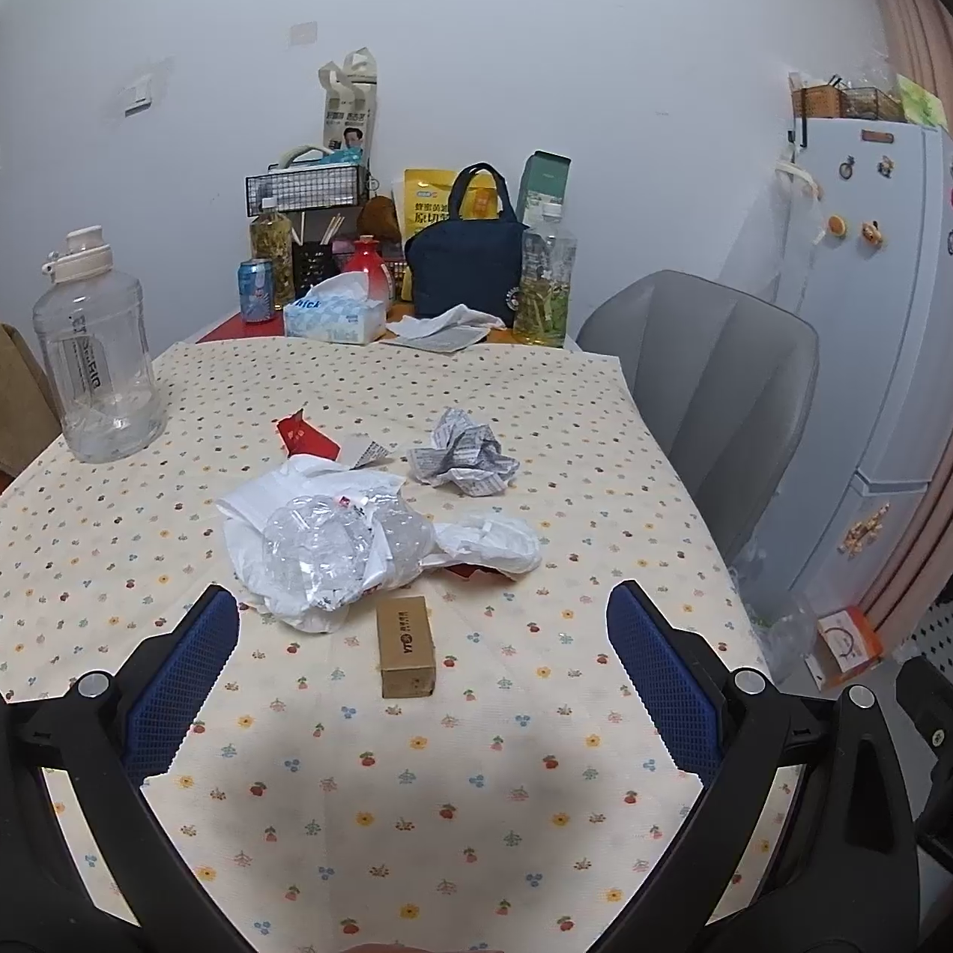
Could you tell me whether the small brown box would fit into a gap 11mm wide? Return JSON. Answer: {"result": false}
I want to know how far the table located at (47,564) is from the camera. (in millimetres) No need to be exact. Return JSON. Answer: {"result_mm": 263}
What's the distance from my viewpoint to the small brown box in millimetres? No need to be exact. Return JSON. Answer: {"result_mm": 210}
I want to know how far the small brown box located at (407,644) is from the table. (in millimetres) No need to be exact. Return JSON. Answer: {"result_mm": 286}
